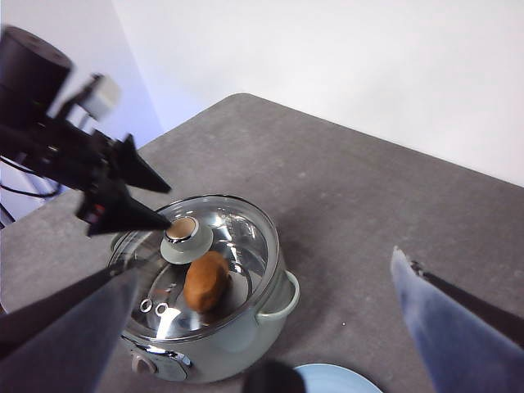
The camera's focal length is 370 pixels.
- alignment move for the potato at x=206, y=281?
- 8.5 centimeters to the left, 22.5 centimeters down
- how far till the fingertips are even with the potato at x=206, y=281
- 32.1 centimeters
